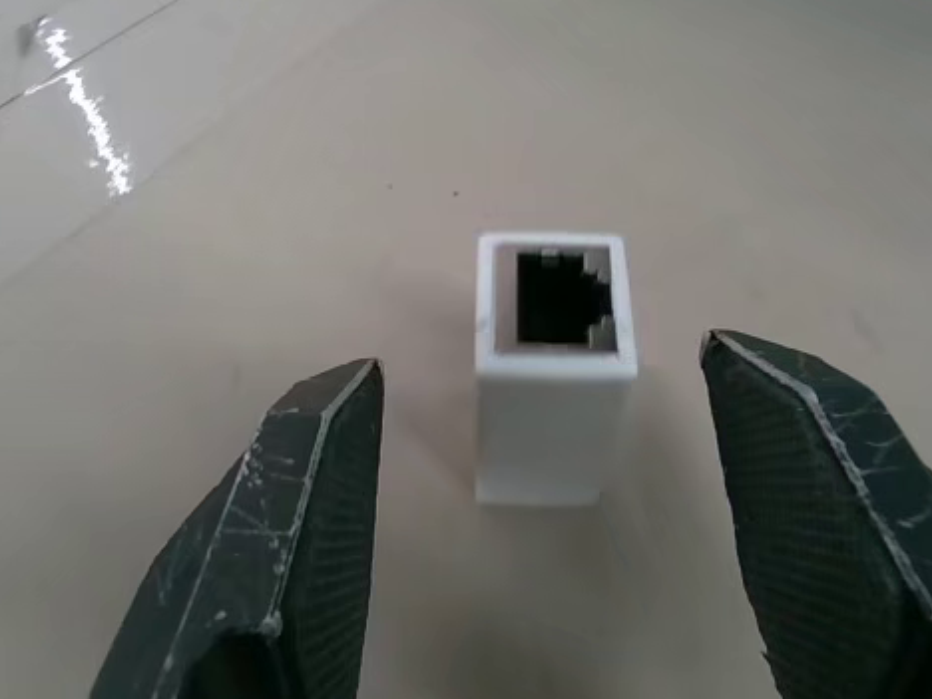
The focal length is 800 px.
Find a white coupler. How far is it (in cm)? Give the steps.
Position in the image: (552, 369)
Edges: (476, 369), (636, 369)
Size in pixels = 636 - 476 = 160 px
Real size ≈ 1.6 cm
Distance = focal length · real size / size in pixels = 800 · 1.6 / 160 = 8.0 cm
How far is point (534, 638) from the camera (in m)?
0.096
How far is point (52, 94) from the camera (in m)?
0.160
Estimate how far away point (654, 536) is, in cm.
10.1
